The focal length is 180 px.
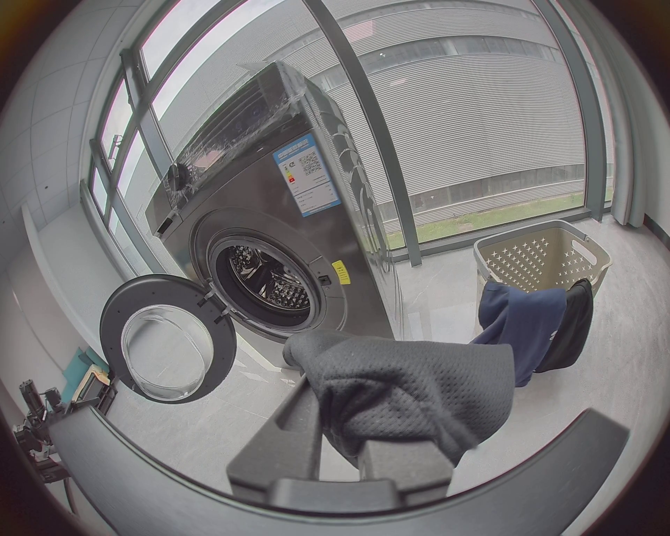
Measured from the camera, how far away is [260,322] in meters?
0.541

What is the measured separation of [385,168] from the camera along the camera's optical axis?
0.756 meters

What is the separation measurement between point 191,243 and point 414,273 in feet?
3.295

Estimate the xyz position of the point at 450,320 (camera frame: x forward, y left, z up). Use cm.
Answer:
(64.2, -46.5, -21.4)

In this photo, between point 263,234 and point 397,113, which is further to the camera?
point 397,113

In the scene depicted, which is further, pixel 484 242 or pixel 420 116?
pixel 420 116

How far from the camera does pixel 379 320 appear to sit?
0.397 meters

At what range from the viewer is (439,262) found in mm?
949

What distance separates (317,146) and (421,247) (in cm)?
99.3

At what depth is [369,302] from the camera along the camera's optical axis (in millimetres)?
368

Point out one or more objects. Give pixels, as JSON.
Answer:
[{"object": "black garment", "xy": [574, 328]}]

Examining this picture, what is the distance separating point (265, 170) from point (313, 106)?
12.4cm

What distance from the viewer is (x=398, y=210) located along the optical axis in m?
0.862

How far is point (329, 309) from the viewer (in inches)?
16.54

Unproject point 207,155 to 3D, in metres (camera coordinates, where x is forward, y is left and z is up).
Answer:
(0.242, 0.223, 0.195)

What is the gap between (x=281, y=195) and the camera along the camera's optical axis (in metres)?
0.271

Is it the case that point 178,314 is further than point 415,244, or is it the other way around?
point 415,244

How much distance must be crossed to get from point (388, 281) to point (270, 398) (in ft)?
2.333
